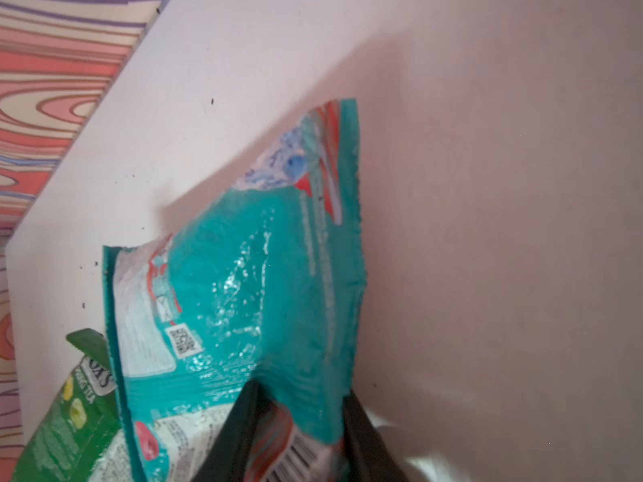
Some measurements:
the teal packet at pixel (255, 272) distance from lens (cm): 7.8
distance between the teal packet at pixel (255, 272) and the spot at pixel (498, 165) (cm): 7.1
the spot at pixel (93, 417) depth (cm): 15.9
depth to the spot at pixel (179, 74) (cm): 14.8
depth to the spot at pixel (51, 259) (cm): 30.0
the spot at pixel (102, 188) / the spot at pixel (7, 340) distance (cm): 57.6
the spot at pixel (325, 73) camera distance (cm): 10.1
